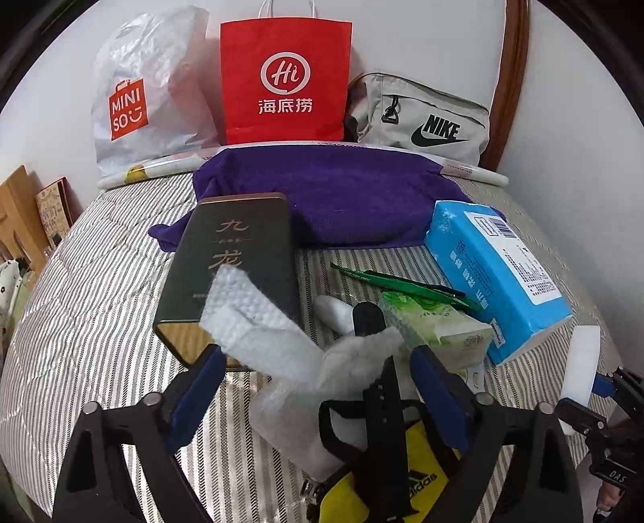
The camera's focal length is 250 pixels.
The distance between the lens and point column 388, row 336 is 12 cm.
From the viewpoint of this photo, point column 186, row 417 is 6 cm away.
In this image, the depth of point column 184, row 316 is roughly 11 cm.
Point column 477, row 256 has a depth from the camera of 17 cm.
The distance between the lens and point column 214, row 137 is 39 cm.
